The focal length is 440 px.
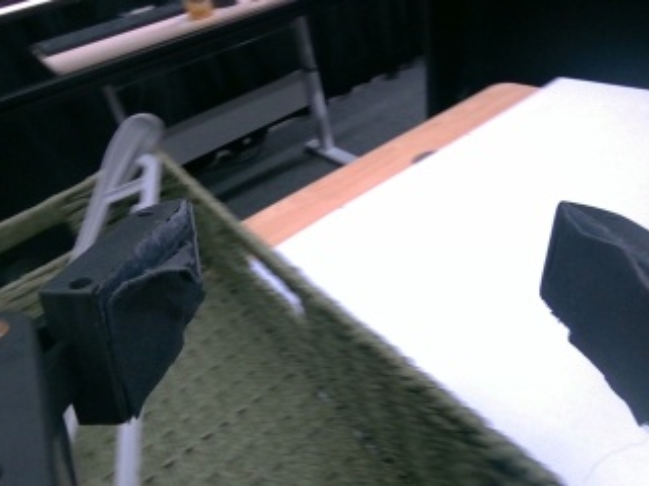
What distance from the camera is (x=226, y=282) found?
377 mm

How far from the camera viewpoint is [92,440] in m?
0.29

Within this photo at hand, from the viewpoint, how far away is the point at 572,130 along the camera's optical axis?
49.8cm

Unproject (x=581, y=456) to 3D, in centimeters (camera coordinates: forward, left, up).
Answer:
(22.9, -13.7, -11.5)

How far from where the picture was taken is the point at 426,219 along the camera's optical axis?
1.383 ft

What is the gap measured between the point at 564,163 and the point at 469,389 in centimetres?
29.8

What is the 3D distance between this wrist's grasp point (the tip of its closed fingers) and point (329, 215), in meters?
0.35

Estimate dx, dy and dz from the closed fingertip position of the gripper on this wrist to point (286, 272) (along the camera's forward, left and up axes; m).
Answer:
(0.101, 0.026, -0.018)

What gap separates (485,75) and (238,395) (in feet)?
4.38

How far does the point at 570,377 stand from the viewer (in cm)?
26.5

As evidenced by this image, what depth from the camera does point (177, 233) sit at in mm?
93

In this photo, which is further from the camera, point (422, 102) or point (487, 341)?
point (422, 102)

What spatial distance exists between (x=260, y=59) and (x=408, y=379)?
1842 mm

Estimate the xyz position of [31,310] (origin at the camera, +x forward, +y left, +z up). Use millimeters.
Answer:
(358, 233, -54)

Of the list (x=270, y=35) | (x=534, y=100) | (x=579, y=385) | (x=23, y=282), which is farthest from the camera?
(x=270, y=35)

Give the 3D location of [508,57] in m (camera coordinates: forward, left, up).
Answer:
(1.222, -0.520, 0.525)

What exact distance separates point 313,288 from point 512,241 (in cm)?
24.2

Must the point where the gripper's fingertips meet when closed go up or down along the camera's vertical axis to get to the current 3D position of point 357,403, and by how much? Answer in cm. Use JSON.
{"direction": "down", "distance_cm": 8.9}

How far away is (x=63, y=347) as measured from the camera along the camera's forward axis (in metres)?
0.07

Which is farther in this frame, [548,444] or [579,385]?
[579,385]

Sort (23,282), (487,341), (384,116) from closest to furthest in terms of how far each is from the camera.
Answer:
(487,341) → (23,282) → (384,116)

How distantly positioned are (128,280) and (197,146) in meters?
1.71

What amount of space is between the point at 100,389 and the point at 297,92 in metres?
1.89

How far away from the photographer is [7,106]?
0.88m

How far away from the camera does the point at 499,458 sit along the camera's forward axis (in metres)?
0.13

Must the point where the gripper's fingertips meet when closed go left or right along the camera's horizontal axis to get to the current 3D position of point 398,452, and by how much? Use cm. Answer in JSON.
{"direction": "right", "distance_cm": 2.8}

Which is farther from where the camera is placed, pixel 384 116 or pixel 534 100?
pixel 384 116
